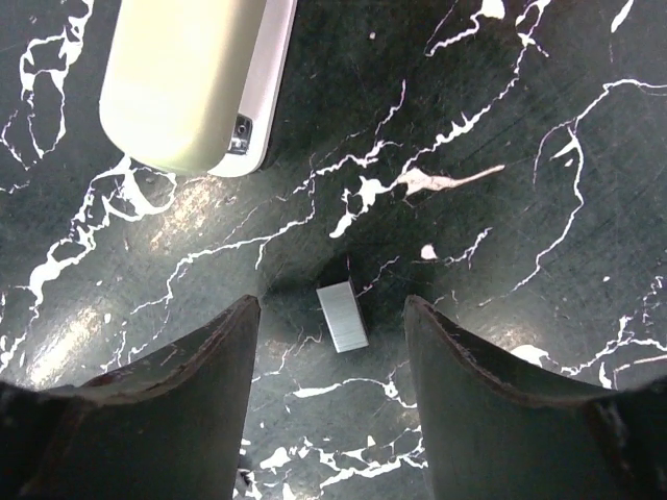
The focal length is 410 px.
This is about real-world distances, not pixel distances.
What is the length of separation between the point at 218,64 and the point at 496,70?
0.091 m

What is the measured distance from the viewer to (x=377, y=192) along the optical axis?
146mm

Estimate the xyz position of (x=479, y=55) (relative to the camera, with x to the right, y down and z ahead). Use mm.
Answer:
(47, -65, 133)

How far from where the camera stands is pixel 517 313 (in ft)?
0.495

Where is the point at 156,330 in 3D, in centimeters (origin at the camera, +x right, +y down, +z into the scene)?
(-7.5, 3.2, 16.8)

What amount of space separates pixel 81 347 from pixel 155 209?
0.072m

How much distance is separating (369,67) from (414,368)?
0.331ft

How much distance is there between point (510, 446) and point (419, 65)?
4.67 inches

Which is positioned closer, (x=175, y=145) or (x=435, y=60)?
(x=175, y=145)

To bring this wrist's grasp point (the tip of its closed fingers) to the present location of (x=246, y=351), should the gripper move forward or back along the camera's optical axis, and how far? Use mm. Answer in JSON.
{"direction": "back", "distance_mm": 23}

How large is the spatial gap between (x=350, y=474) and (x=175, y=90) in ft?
0.529

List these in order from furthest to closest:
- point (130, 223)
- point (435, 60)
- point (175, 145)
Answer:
point (130, 223) > point (435, 60) > point (175, 145)

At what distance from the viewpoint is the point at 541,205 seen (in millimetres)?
141

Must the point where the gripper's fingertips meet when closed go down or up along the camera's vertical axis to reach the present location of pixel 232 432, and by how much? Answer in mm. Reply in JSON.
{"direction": "down", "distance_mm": 29}

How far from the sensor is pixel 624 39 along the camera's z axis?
0.419 feet

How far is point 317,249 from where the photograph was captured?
153 mm

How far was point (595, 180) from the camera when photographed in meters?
0.138

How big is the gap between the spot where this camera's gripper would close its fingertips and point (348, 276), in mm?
14

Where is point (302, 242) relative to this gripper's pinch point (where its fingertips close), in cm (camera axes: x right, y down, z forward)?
(-1.1, -2.4, 0.4)

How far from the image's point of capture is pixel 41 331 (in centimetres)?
17.4

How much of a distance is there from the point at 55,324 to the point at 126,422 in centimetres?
14.9

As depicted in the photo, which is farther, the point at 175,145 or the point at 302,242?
the point at 302,242

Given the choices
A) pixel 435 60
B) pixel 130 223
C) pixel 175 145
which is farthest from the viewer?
pixel 130 223

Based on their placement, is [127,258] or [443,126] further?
[127,258]

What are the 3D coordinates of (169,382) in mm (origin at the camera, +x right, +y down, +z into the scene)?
(-30, 23, 73)

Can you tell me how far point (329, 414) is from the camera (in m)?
0.169

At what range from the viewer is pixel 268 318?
0.530 feet
